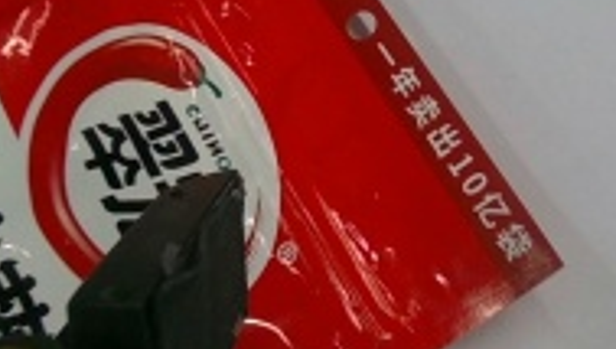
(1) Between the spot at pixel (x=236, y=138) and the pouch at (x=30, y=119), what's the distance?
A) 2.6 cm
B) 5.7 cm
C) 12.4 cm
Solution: B) 5.7 cm
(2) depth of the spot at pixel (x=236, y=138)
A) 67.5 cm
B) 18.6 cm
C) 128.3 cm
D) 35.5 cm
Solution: B) 18.6 cm
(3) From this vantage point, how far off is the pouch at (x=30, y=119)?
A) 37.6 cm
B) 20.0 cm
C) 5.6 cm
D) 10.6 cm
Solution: B) 20.0 cm
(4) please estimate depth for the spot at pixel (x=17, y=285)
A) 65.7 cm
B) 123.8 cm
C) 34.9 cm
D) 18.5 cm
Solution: D) 18.5 cm
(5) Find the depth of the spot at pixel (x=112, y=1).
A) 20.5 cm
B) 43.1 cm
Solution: A) 20.5 cm
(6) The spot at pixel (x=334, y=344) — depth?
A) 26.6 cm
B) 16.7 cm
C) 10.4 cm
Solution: B) 16.7 cm
